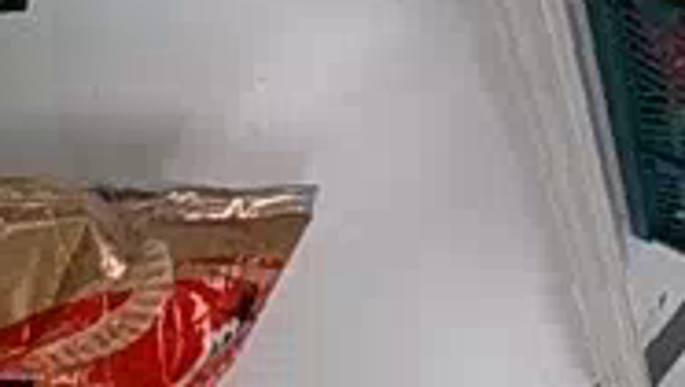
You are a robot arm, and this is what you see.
**Question:** Tell me how far into the scene the point at 274,79 sits, measured from the camera.
**Answer:** The depth is 28.6 centimeters.

**Question:** For this image, determine the depth of the point at 443,164.
**Answer:** Maybe 37.0 centimeters.

**Question:** What is the depth value of the point at 60,171?
**Answer:** Estimated at 24.4 centimeters.

